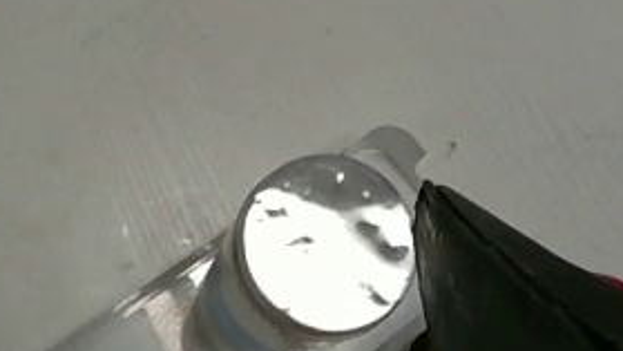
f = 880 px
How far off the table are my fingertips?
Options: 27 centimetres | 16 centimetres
27 centimetres
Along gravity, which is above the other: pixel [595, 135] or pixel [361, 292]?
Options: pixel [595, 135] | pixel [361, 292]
pixel [361, 292]
